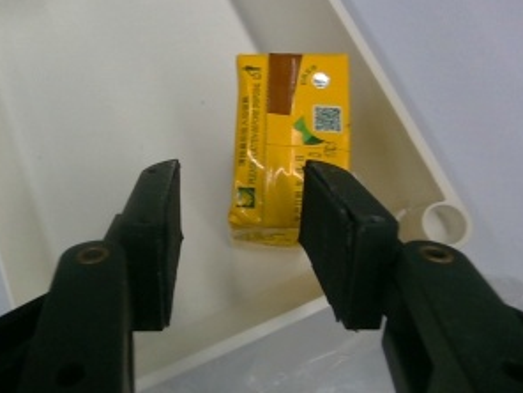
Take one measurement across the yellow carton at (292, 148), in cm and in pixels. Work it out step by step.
True size: about 3.7 cm
Opposite edges: (236, 146), (349, 152)
Size in pixels = sqrt((349 - 236)^2 + (152 - 146)^2) = 113 px
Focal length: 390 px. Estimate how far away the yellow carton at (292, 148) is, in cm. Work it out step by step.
Depth = focal length * true size / size in pixels = 390 * 3.7 / 113 = 12.8 cm
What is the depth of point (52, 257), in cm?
23.2
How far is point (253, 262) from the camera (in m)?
0.223
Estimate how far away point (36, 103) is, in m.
0.257
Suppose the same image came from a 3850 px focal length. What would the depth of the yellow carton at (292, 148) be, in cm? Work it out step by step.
Depth = focal length * true size / size in pixels = 3850 * 3.7 / 113 = 126.1 cm
